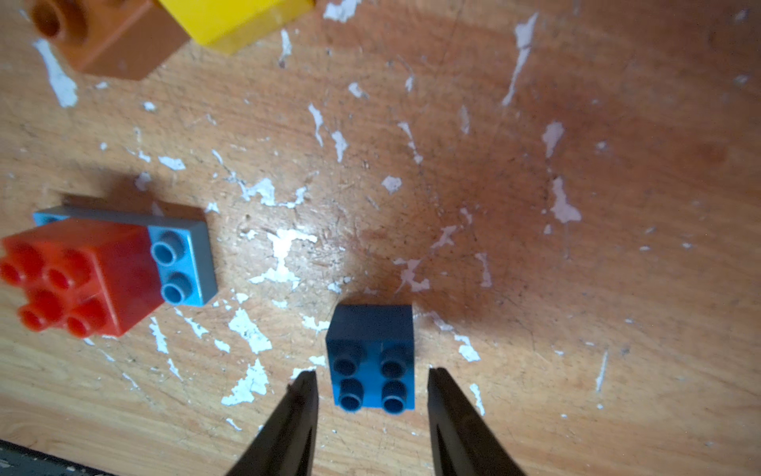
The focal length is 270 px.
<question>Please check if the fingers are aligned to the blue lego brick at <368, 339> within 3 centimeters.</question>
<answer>Yes.</answer>
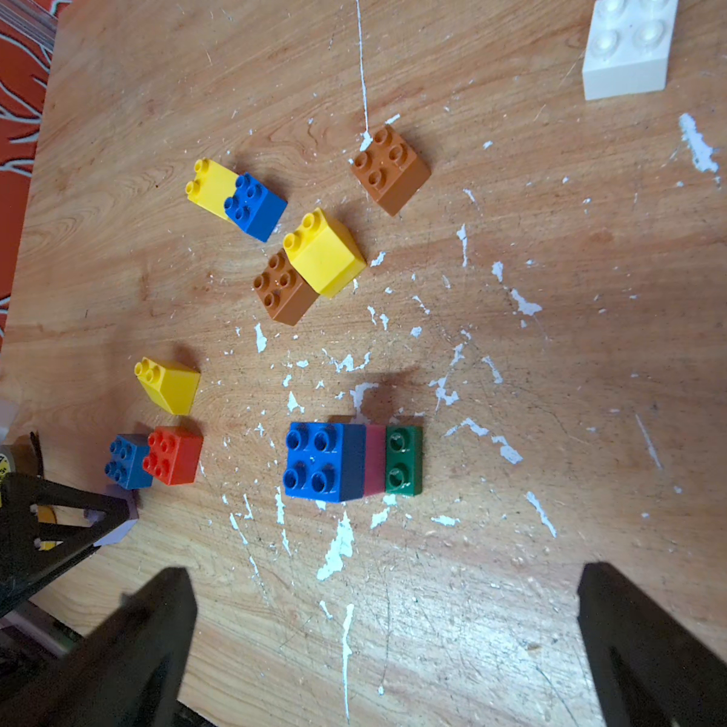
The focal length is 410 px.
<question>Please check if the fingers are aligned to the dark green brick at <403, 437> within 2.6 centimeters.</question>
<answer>No.</answer>
